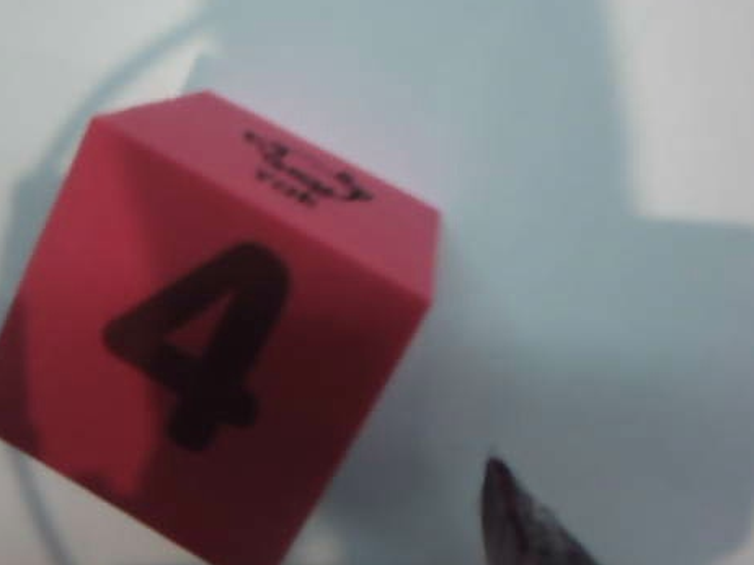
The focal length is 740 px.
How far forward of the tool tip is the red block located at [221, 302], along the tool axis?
1.3 centimetres
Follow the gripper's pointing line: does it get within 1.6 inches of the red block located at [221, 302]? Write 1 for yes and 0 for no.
1
